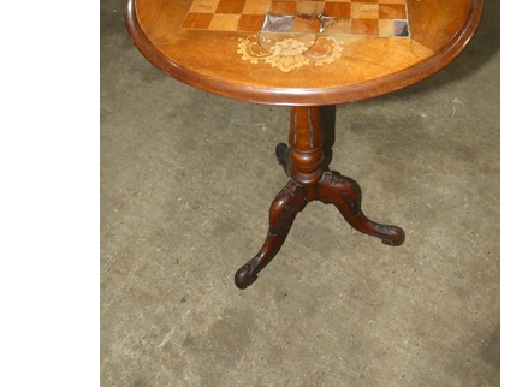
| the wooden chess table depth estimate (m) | 1.2 |
